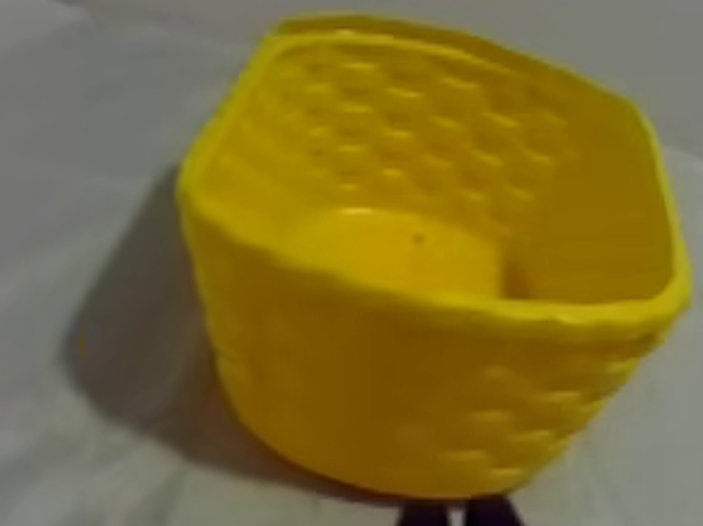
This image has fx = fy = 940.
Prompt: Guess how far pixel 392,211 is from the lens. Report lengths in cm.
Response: 52.9 cm

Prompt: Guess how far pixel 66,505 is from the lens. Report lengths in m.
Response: 0.338 m

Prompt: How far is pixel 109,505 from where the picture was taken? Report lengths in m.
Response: 0.341 m

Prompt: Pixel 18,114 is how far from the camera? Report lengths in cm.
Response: 57.0 cm

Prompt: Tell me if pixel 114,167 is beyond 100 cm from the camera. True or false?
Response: false

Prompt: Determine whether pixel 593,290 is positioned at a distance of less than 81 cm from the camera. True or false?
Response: true

